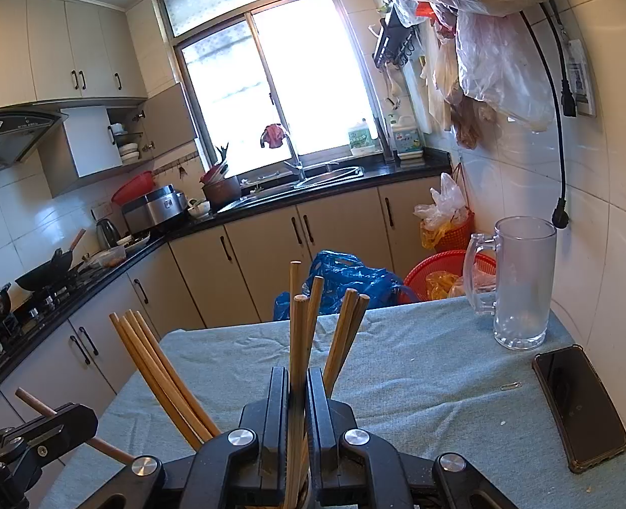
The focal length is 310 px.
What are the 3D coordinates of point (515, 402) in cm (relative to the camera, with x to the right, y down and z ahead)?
(22.2, 14.7, 25.2)

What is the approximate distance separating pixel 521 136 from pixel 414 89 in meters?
0.906

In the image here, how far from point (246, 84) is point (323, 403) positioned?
2120 millimetres

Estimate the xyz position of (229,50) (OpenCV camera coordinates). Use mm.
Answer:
(-525, -1406, 1722)

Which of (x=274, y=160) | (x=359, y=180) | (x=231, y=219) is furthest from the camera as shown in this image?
(x=274, y=160)

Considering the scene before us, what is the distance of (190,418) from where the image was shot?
0.169 meters

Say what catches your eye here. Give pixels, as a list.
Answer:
- glass mug (521, 285)
- phone (579, 411)

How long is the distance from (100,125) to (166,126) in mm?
502

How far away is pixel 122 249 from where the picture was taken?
124.0cm

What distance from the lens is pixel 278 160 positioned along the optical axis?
193.1cm

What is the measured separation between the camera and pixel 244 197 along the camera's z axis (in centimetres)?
181.8

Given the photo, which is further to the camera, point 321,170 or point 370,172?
point 321,170

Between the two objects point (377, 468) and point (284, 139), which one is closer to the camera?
point (377, 468)

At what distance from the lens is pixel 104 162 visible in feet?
4.629

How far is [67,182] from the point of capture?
123.4 centimetres

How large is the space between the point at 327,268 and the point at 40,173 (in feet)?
5.503

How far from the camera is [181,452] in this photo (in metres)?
0.292

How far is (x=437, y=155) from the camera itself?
1335mm
